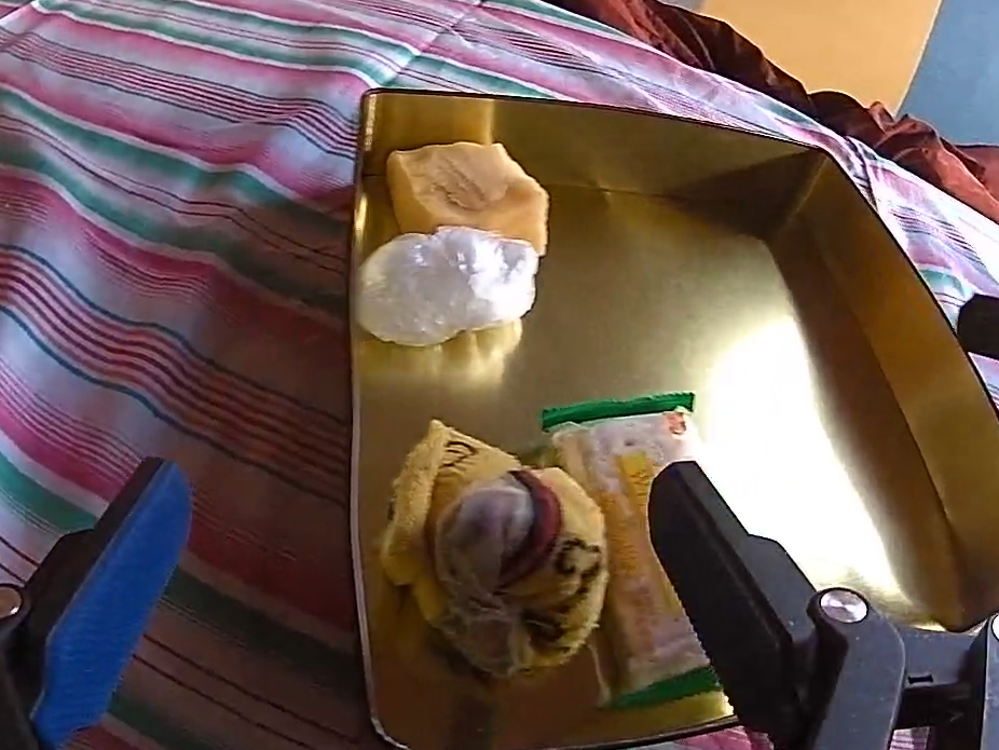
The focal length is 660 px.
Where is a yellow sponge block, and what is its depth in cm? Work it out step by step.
Location: (468, 194)
Edge pixels: (384, 177), (548, 204)
Apparent span = sqrt((548 - 384)^2 + (204 - 177)^2) = 166 px
True span ≈ 7.5 cm
Distance = focal length * true span / apparent span = 660 * 7.5 / 166 = 29.8 cm
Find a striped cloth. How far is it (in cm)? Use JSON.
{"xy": [44, 174], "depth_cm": 29.4}
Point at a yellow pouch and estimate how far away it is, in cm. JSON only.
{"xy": [494, 563], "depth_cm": 15.0}
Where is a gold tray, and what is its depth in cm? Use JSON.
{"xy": [898, 283], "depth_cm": 27.6}
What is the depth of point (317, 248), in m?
0.29
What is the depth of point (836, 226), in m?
0.33
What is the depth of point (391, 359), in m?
0.26
